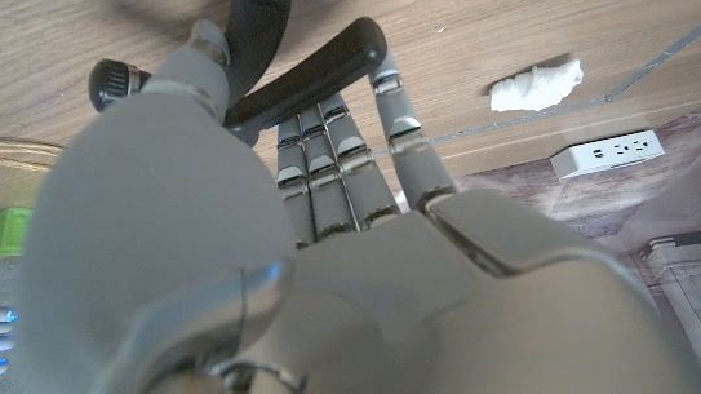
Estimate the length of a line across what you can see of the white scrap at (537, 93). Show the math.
Physical span ≈ 3.3 cm
Opposite edges: (530, 72), (542, 107)
Span in the image = sqrt((542 - 530)^2 + (107 - 72)^2) = 37 px
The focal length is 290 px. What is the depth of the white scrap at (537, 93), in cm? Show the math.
Distance = focal length * physical span / span in the image = 290 * 3.3 / 37 = 25.9 cm
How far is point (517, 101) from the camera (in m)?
0.281
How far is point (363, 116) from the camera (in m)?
0.315
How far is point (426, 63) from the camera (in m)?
0.246
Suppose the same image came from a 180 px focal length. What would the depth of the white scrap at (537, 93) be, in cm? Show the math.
Distance = focal length * physical span / span in the image = 180 * 3.3 / 37 = 16.1 cm
